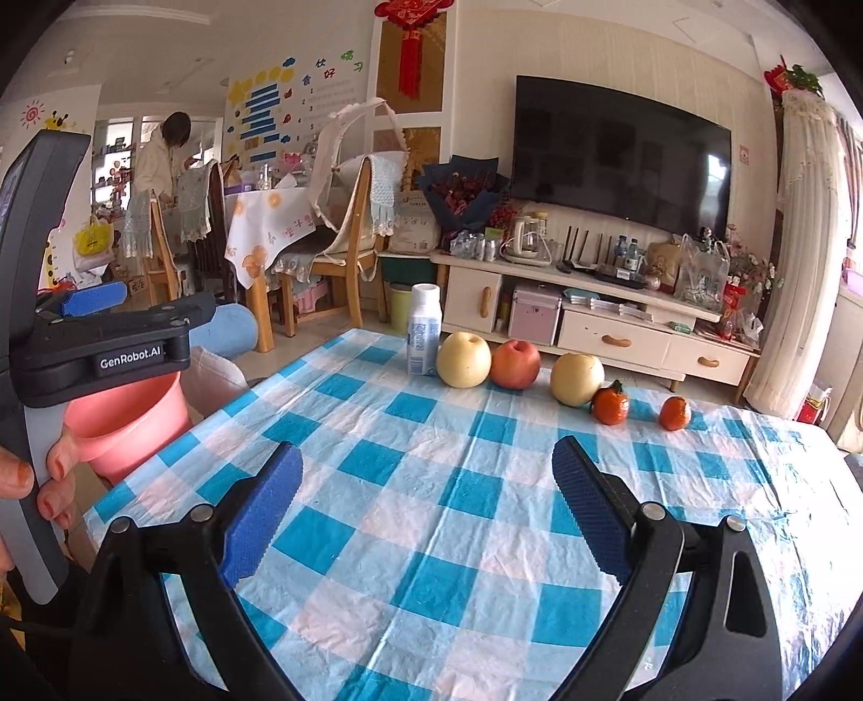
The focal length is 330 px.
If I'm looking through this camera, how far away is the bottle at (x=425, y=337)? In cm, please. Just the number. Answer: 47.8
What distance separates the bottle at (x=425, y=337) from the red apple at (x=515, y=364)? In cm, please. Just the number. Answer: 13.5
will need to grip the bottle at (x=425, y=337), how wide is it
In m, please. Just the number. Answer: 0.047
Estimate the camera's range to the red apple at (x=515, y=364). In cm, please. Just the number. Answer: 45.6
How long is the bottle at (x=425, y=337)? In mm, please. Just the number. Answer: 139
